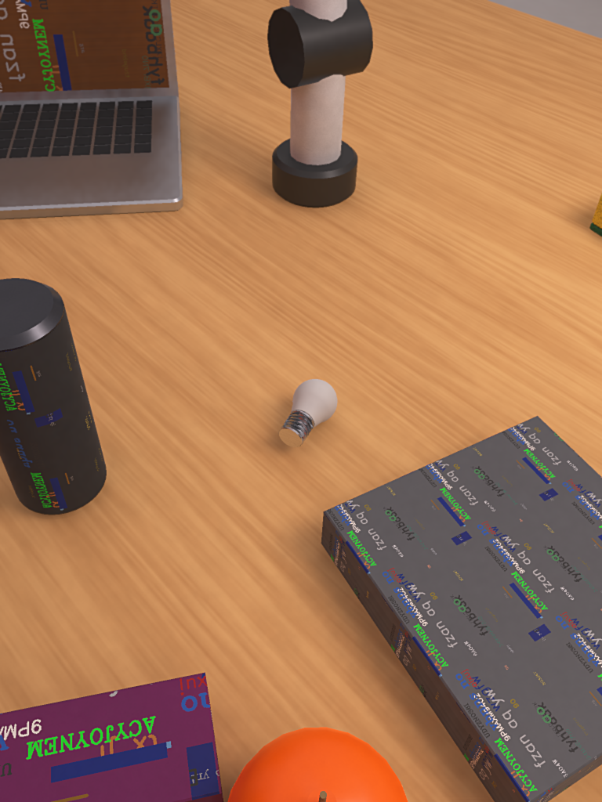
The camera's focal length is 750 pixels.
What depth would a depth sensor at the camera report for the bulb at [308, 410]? 46.3cm
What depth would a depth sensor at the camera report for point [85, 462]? 41.4cm
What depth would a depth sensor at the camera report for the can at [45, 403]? 36.8cm
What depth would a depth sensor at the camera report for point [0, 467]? 45.5cm
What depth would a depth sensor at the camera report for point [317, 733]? 29.4cm
